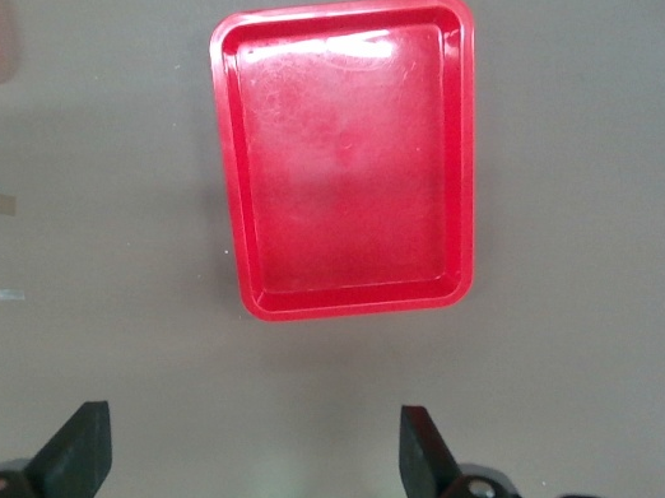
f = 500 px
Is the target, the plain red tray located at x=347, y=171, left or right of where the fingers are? Right
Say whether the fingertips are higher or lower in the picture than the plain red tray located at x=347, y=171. Lower
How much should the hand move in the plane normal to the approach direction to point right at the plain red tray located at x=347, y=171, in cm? 7.6 centimetres to the right / 8.7 centimetres up
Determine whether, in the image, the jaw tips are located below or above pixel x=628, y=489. Above
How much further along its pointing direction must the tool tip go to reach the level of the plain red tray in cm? About 39.8 centimetres
